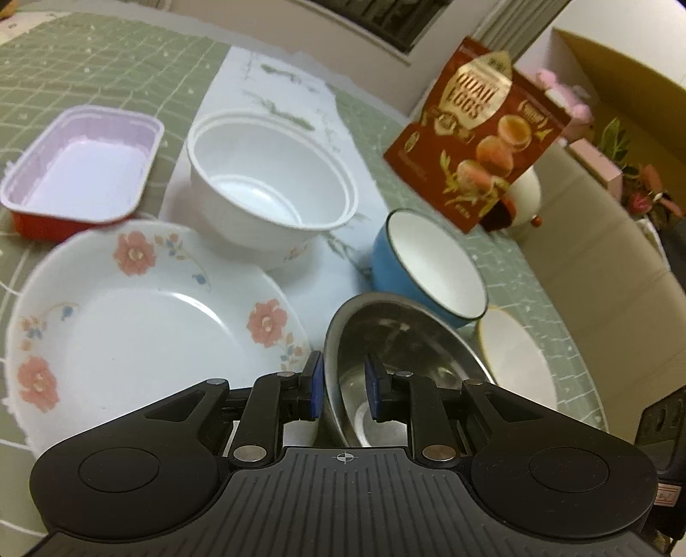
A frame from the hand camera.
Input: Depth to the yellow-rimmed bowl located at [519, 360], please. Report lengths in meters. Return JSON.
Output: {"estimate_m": 0.341}
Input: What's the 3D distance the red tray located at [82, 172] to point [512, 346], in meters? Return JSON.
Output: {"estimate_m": 0.491}
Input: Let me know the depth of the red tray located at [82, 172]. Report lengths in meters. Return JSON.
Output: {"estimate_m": 0.202}
